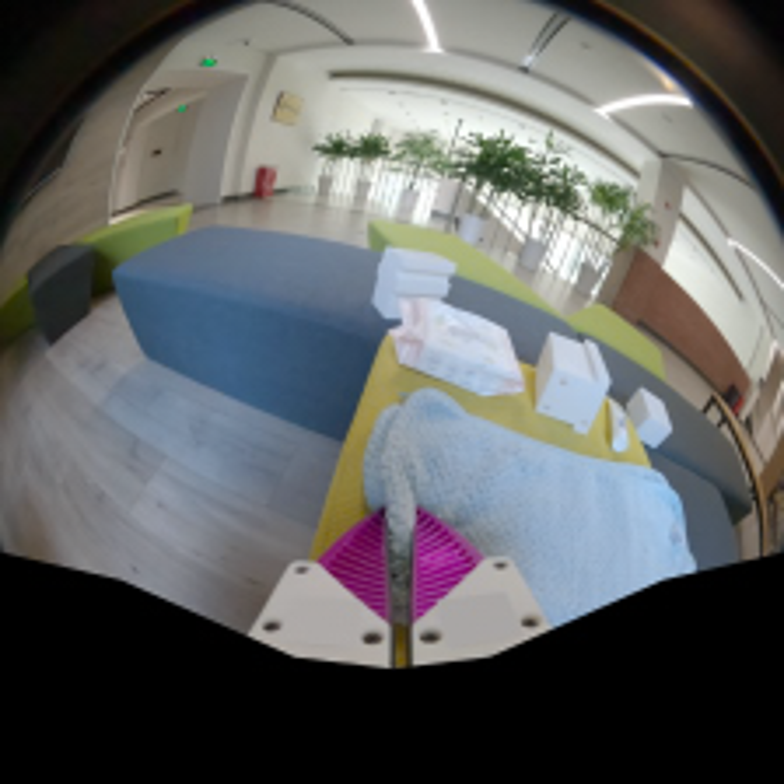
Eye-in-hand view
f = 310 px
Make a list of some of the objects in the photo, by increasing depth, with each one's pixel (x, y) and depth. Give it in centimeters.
- white box: [572, 383], 29.1 cm
- white tissue package: [435, 337], 31.8 cm
- white box: [407, 260], 45.7 cm
- white tissue package: [400, 271], 46.4 cm
- blue upholstered bench: [288, 327], 52.0 cm
- green upholstered bench: [477, 267], 100.8 cm
- green upholstered bench: [600, 323], 102.0 cm
- green potted plant: [554, 187], 278.7 cm
- green potted plant: [614, 218], 281.7 cm
- green potted plant: [484, 162], 282.5 cm
- red fire extinguisher box: [264, 180], 378.7 cm
- green potted plant: [418, 155], 454.9 cm
- green potted plant: [372, 148], 459.6 cm
- green potted plant: [330, 148], 466.3 cm

